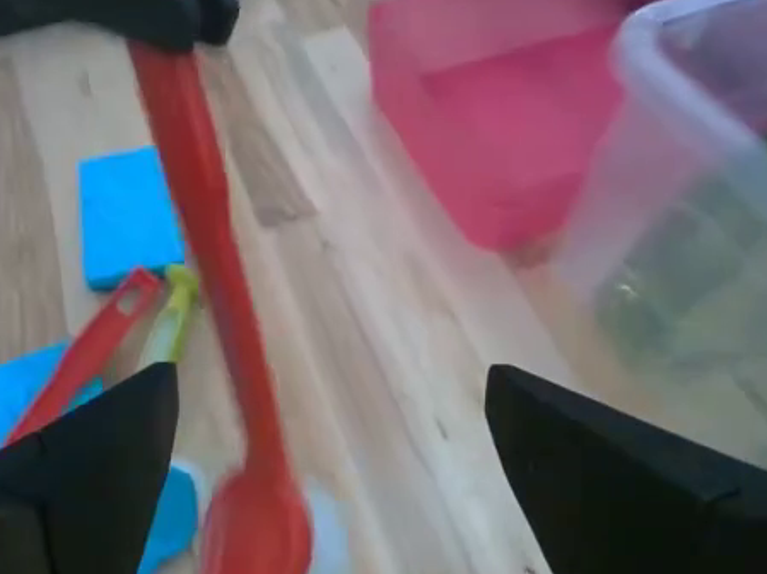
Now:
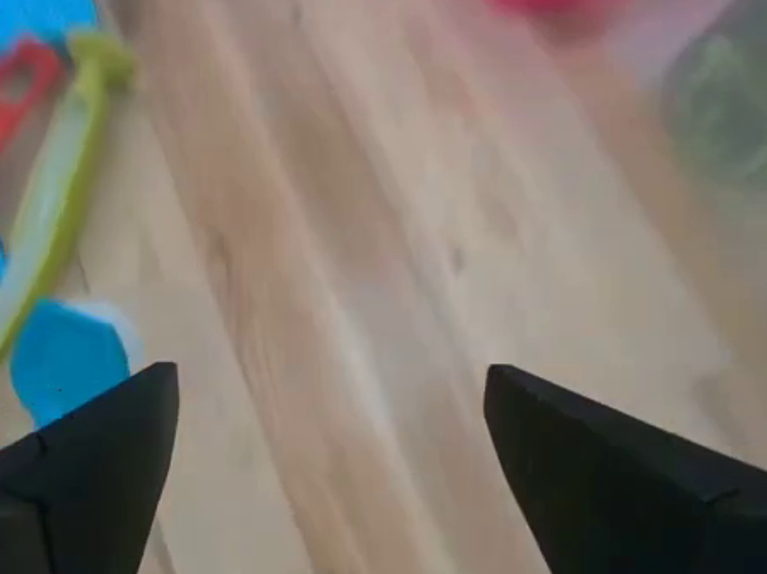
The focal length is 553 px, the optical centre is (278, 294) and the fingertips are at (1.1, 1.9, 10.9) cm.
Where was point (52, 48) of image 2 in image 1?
[155, 276]
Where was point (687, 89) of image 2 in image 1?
[614, 301]
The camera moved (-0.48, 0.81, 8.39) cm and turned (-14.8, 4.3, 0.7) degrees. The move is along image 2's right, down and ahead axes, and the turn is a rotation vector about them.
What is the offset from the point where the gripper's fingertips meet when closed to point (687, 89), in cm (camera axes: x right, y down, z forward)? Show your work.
In image 1: (614, 301)
Lens distortion: small
Corrected for the turn = (614, 301) rotated by (14.8, -4.3, -0.7) degrees = (568, 154)
Parallax in x = 568 − 687 = -119 px
Pixels from centre = 568 − 278 = 290 px
Depth = (focal length × move right − pixels from centre × move ahead) / parallax = (553 × (-0.48) − 290 × 8.39) / (-119) = (-265.44 − 2433.1) / (-119) = -2698.54 / (-119) = 22.7 cm
Right of the camera ≈ 17.0 cm
Down from the camera ≈ -8.5 cm
From the fingertips = (right, down, depth) − fingertips = (17.0, -8.5, 22.7) − (1.1, 1.9, 10.9) = (15.9, -10.4, 11.8) cm
Between the fingers? no
